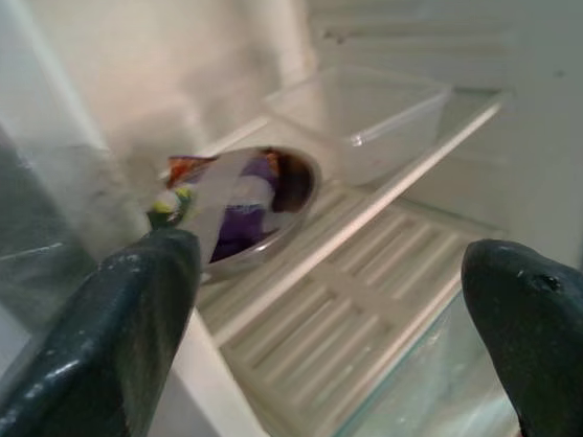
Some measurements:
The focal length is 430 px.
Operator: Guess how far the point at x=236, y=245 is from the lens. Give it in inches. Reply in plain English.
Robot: 10.9 in from the camera.
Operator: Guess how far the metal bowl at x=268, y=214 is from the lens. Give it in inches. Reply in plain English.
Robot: 11.8 in from the camera.
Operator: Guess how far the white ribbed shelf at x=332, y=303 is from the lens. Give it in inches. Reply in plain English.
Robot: 18.3 in from the camera.
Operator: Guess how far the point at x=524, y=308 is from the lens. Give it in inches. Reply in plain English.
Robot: 2.9 in from the camera.
